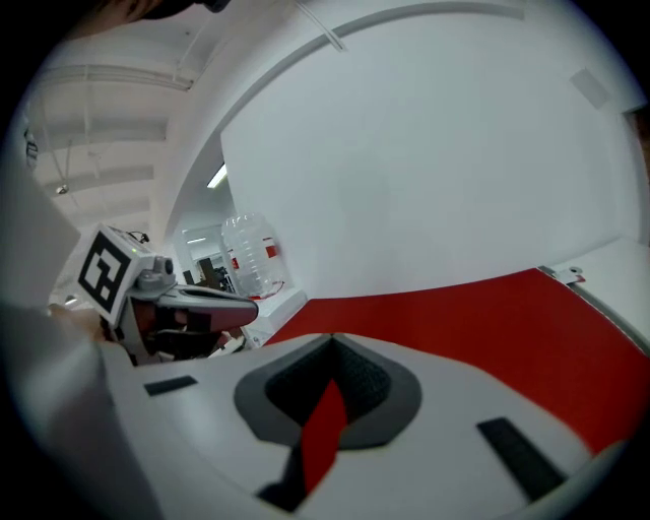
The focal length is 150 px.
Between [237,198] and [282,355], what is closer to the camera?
[282,355]

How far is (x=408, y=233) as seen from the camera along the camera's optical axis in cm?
56.4

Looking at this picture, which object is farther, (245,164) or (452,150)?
(245,164)

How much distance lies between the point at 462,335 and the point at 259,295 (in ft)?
2.726

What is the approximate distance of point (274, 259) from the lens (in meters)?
0.774

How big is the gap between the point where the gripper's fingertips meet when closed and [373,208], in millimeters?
582

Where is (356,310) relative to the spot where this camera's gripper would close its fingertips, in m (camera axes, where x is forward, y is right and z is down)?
(0.526, 0.132, 0.171)

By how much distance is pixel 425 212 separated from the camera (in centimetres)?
51.6

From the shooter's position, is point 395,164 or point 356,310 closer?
point 395,164

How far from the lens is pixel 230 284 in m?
4.269

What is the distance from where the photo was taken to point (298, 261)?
2.719 ft

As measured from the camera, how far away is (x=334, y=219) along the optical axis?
2.218ft

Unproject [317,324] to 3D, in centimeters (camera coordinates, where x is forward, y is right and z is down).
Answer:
(61.9, -4.4, 28.2)

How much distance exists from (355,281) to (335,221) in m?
0.298

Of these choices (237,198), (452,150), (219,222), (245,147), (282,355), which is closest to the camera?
(282,355)

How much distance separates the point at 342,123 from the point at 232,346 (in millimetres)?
2428

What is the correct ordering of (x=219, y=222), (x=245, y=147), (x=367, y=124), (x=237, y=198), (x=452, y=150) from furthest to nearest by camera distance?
(x=219, y=222), (x=237, y=198), (x=245, y=147), (x=367, y=124), (x=452, y=150)

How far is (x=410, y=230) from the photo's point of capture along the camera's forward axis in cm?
55.7

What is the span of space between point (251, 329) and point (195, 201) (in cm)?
446.3

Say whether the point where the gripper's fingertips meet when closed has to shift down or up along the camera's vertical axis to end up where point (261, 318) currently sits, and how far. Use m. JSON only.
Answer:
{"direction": "down", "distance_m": 0.224}

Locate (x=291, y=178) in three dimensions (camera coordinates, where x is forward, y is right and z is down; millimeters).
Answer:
(700, -177, -396)

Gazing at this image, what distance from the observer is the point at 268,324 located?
63.7cm

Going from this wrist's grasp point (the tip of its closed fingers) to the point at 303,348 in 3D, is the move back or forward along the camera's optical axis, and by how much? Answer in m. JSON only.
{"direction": "back", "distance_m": 0.025}

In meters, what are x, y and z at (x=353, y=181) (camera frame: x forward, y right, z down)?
(0.592, 0.108, -0.318)

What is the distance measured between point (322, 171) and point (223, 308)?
2.213ft

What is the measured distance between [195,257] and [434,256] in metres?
4.657

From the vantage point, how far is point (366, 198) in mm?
594
